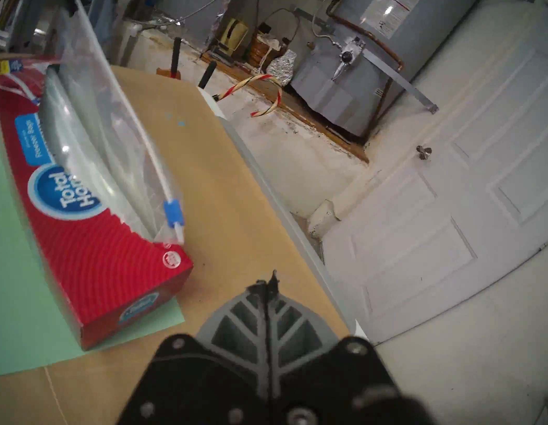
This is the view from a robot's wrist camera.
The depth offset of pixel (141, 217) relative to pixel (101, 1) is -0.600 m.
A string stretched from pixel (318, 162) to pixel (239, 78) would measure 0.645 m.
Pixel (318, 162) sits 1.543 m from the camera.
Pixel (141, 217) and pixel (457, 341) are 0.938 m apart.
